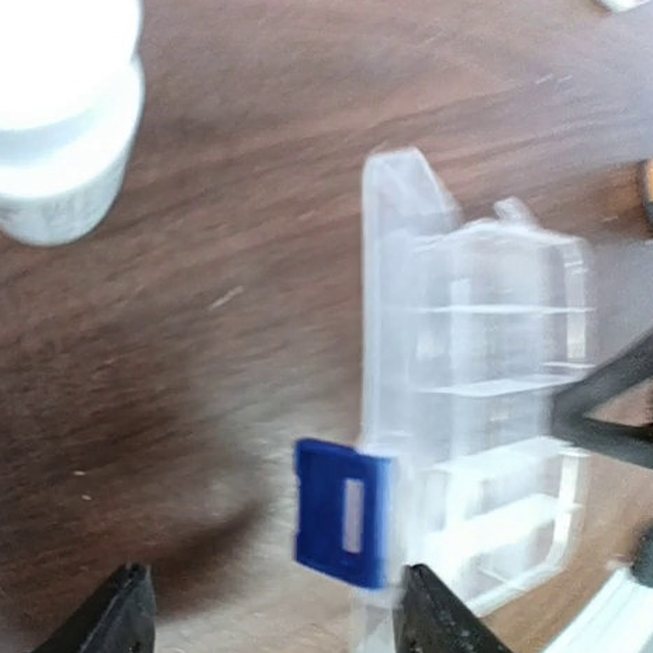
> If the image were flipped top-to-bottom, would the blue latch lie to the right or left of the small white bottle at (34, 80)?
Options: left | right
right
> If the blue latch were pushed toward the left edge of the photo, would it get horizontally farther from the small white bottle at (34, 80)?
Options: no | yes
no
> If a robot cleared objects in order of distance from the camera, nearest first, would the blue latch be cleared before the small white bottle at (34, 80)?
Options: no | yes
no
